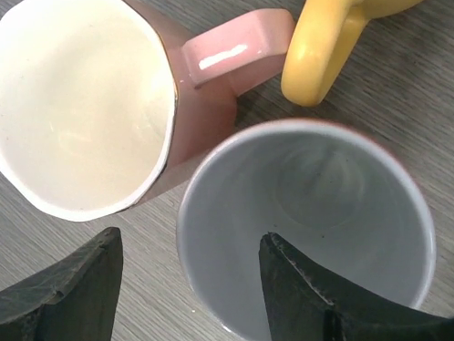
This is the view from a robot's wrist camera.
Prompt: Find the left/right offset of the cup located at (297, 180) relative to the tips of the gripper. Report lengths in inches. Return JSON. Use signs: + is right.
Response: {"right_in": 2.3}

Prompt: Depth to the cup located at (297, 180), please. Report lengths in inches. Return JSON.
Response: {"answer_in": 8.8}

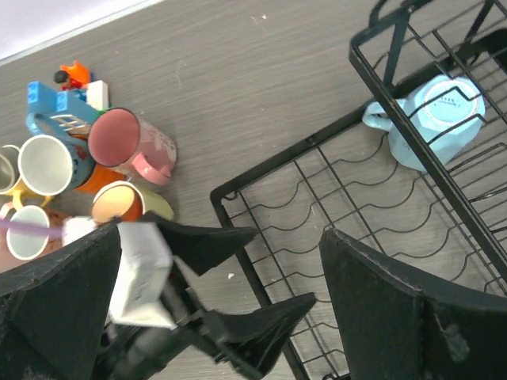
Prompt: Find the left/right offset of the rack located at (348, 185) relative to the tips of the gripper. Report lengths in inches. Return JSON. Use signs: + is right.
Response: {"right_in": 6.7}

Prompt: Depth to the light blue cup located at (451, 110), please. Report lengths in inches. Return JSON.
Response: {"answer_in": 12.9}

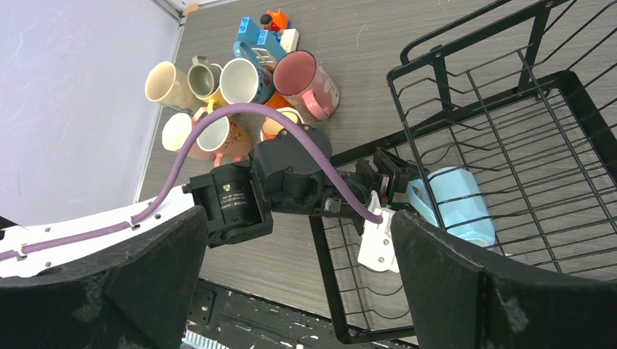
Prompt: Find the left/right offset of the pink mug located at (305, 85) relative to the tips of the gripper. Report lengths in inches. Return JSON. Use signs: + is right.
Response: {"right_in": 0.2}

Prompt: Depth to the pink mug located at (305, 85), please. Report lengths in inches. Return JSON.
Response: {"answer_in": 20.6}

